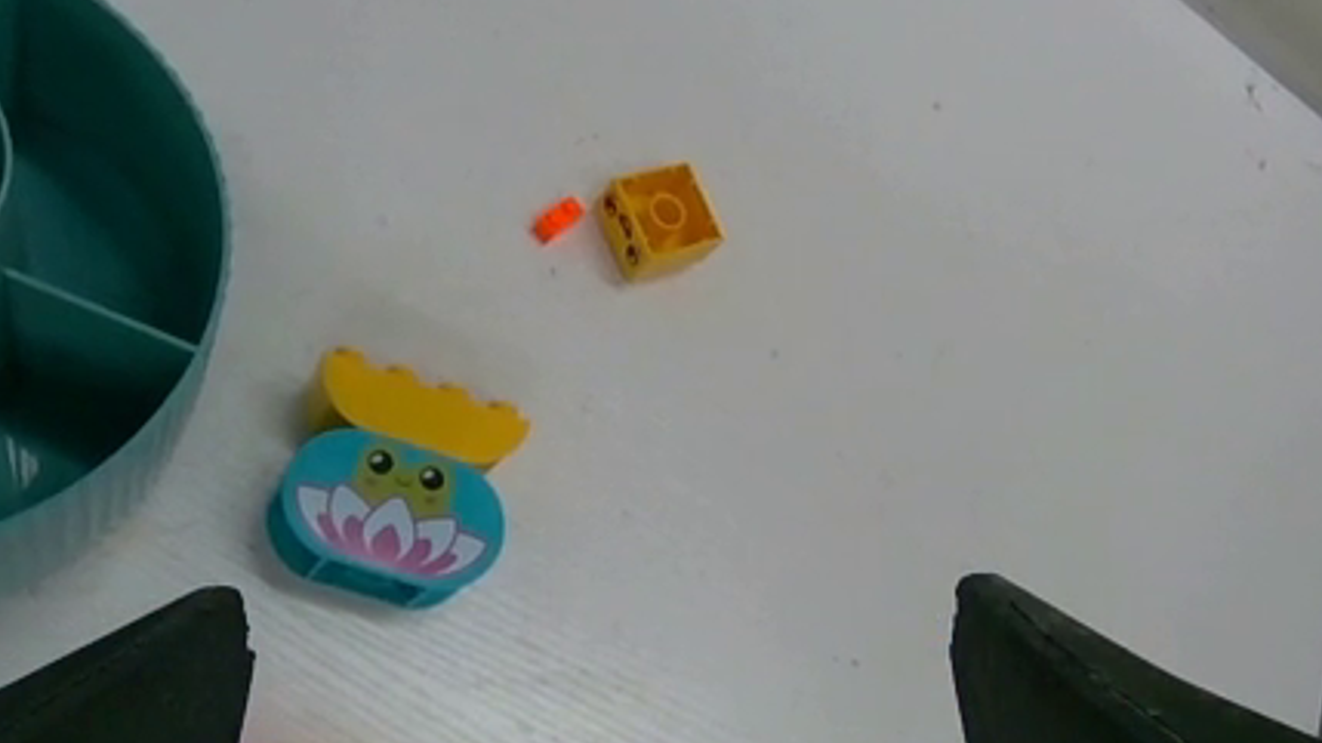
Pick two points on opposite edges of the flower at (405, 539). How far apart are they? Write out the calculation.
Actual span ≈ 5.1 cm
Opposite edges: (295, 496), (470, 565)
Span in the image = √((470 − 295)² + (565 − 496)²) = 188 px
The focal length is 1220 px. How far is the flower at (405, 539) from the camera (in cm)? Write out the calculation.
Depth = focal length × actual span ÷ span in the image = 1220 × 5.1 ÷ 188 = 33.1 cm
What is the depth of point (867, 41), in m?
0.512
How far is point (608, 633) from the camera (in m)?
0.385
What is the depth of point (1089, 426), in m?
0.498
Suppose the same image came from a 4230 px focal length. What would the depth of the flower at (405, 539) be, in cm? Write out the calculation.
Depth = focal length × actual span ÷ span in the image = 4230 × 5.1 ÷ 188 = 114.8 cm
